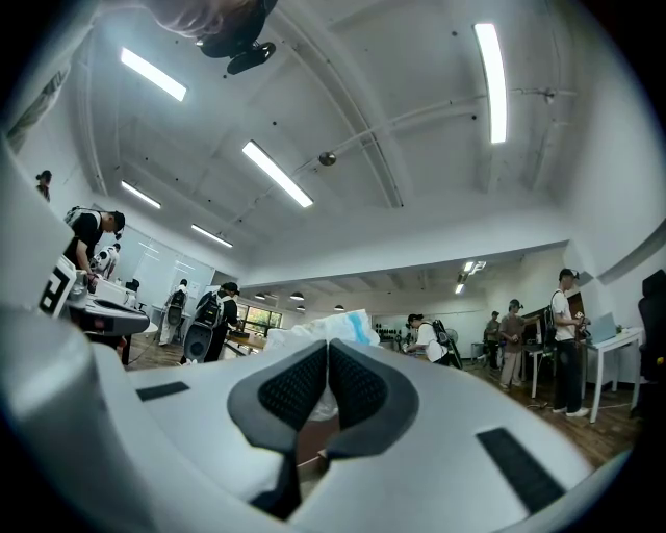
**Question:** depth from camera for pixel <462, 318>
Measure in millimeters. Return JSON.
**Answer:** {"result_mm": 4685}

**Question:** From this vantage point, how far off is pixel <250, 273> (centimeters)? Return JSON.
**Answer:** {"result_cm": 524.1}

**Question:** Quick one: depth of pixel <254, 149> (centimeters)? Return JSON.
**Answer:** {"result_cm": 148.4}

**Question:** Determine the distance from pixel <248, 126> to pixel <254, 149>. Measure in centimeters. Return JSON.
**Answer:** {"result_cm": 104.6}

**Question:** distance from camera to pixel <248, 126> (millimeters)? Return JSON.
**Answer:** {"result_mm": 1861}

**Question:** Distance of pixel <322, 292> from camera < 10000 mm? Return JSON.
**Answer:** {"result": true}

